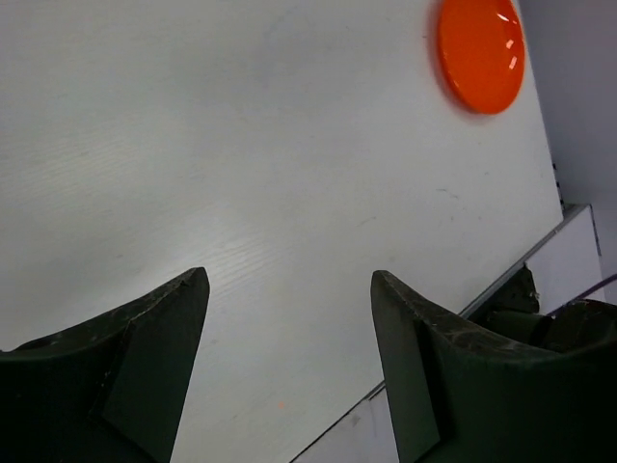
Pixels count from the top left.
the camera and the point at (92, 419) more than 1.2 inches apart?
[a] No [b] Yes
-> [b]
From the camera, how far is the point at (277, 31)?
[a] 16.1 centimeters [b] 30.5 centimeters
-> [b]
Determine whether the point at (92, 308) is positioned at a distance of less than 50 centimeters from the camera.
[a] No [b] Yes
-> [b]
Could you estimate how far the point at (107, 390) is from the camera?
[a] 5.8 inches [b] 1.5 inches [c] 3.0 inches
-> [c]
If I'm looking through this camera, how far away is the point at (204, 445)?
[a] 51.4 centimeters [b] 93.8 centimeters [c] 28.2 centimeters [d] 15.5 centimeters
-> [c]
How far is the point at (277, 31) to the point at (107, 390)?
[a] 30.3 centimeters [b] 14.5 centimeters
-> [a]
